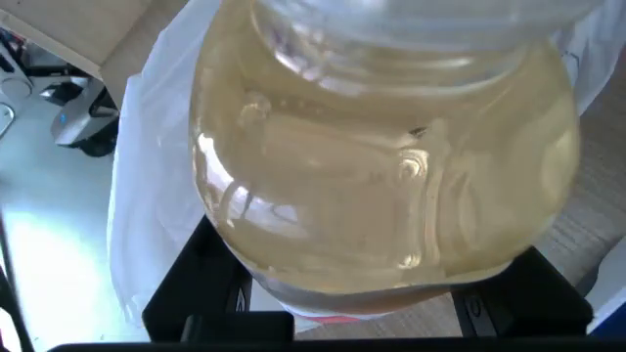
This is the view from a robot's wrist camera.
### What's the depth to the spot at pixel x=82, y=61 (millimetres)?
479 millimetres.

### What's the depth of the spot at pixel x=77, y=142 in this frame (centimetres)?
143.7 centimetres.

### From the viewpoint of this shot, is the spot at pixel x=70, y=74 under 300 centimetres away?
Yes.

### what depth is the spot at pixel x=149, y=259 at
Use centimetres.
18.4 centimetres.

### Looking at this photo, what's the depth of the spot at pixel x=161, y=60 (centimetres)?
17.5 centimetres.

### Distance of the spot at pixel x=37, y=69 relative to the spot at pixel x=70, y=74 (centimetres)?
12.1 centimetres.

